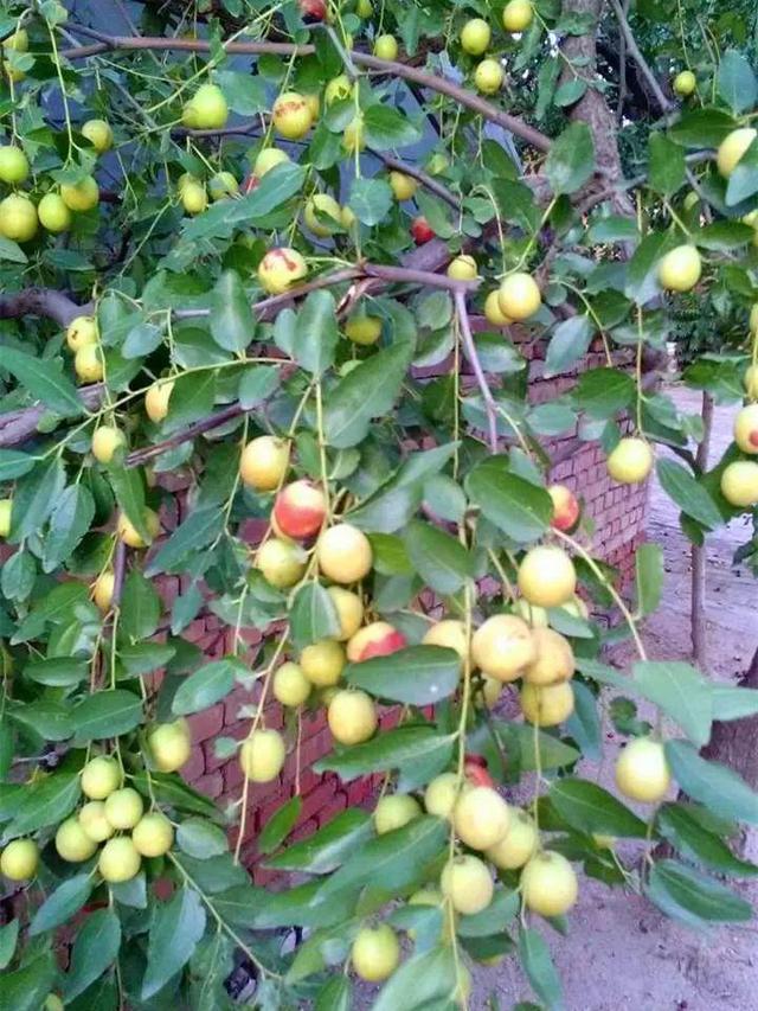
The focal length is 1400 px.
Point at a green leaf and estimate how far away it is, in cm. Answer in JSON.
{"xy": [387, 752], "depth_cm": 62.2}
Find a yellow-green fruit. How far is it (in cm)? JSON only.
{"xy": [548, 884], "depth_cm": 63.3}
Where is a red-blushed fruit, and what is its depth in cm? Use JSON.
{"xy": [503, 646], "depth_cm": 59.4}
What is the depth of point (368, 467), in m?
0.714
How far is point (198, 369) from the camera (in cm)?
76.1
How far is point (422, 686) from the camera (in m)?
0.604
